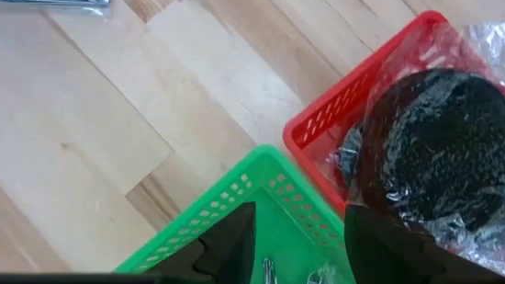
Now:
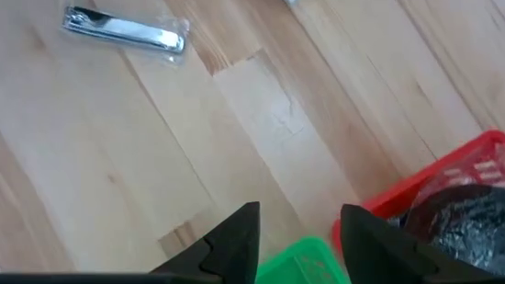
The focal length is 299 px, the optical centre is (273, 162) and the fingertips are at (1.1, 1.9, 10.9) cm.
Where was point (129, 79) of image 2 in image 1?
[60, 41]
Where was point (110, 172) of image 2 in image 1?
[63, 141]
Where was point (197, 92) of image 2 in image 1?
[134, 42]
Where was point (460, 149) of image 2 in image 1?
[395, 36]
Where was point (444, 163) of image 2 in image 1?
[382, 52]
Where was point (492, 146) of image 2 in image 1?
[429, 28]
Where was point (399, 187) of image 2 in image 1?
[341, 85]
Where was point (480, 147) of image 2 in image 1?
[416, 31]
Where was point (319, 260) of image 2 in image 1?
[276, 168]
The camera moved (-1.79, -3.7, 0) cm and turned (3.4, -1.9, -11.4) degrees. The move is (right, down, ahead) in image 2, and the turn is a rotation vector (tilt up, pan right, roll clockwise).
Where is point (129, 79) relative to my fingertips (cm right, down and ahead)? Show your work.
Same point in image 1: (60, 41)
Lens distortion: small
Corrected for the turn = (60, 41) rotated by (-3.4, 1.9, 11.4) degrees = (104, 27)
Parallax in y = 27 - 79 = -52 px
Pixels from centre = 27 - 162 = -135 px
Depth = (focal length · move down - pixels from centre · move ahead) / parallax = (299 · (-3.7) - (-135) · 0) / (-52) = (-1106.3 - 0) / (-52) = -1106.3 / (-52) = 21.3 cm
Right of the camera = (x - centre x) · depth / focal length = (129 - 273) · 21.3 / 299 = -10.3 cm
Down from the camera = (y - centre y) · depth / focal length = (79 - 162) · 21.3 / 299 = -5.9 cm
From the fingertips = (right, down, depth) - fingertips = (-10.3, -5.9, 21.3) - (1.1, 1.9, 10.9) = (-11.4, -7.8, 10.4) cm
Between the fingers? no
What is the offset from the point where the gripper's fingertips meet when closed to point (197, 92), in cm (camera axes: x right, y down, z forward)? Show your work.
Same point in image 1: (134, 42)
Lens distortion: small
Corrected for the turn = (134, 42) rotated by (-3.4, 1.9, 11.4) degrees = (173, 40)
Parallax in y = 40 - 92 = -52 px
Pixels from centre = 40 - 162 = -122 px
Depth = (focal length · move down - pixels from centre · move ahead) / parallax = (299 · (-3.7) - (-122) · 0) / (-52) = (-1106.3 - 0) / (-52) = -1106.3 / (-52) = 21.3 cm
Right of the camera = (x - centre x) · depth / focal length = (197 - 273) · 21.3 / 299 = -5.4 cm
Down from the camera = (y - centre y) · depth / focal length = (92 - 162) · 21.3 / 299 = -5.0 cm
From the fingertips = (right, down, depth) - fingertips = (-5.4, -5.0, 21.3) - (1.1, 1.9, 10.9) = (-6.5, -6.9, 10.4) cm
Between the fingers? no
